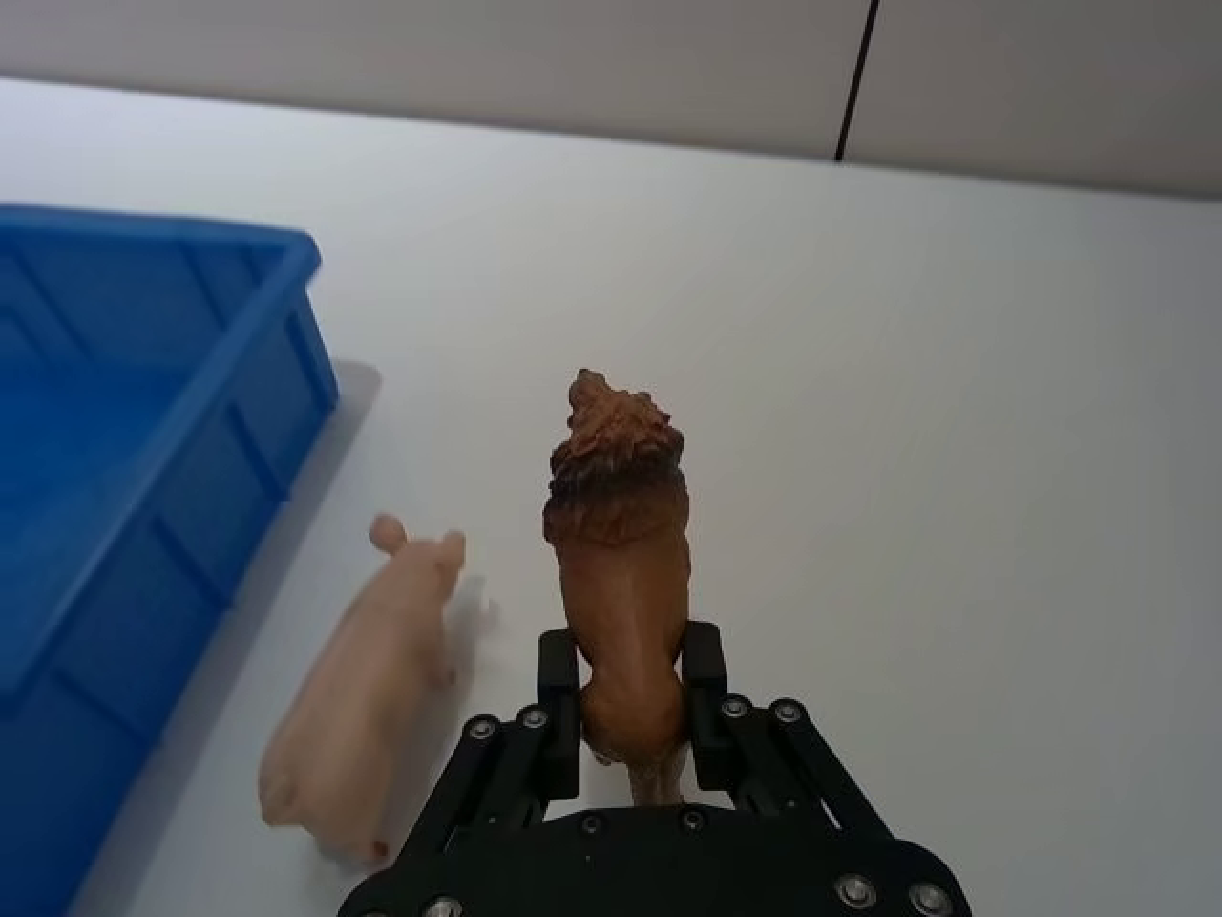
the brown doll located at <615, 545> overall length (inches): 3.1
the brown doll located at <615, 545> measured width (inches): 1.1
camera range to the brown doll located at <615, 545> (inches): 6.5
